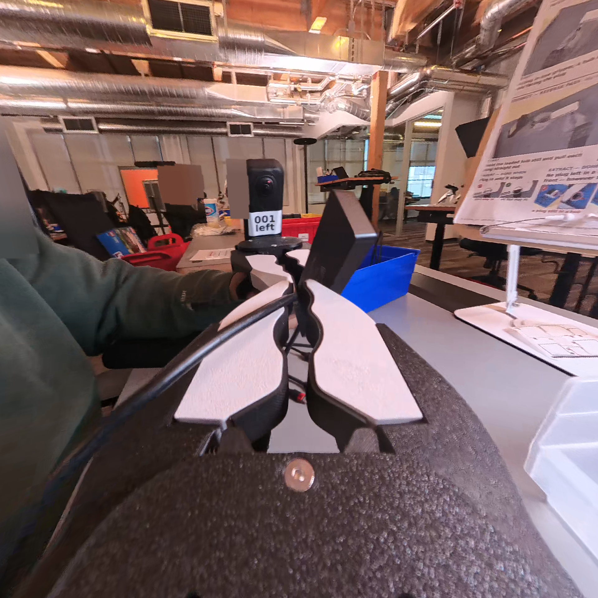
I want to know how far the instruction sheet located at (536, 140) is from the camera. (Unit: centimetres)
36.7 centimetres

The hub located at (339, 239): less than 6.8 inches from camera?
yes

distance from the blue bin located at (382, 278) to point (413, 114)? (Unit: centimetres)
595.2 centimetres

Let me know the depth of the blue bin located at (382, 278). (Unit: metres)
0.477 metres

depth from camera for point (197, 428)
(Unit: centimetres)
6.2 centimetres

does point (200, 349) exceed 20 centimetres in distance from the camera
no

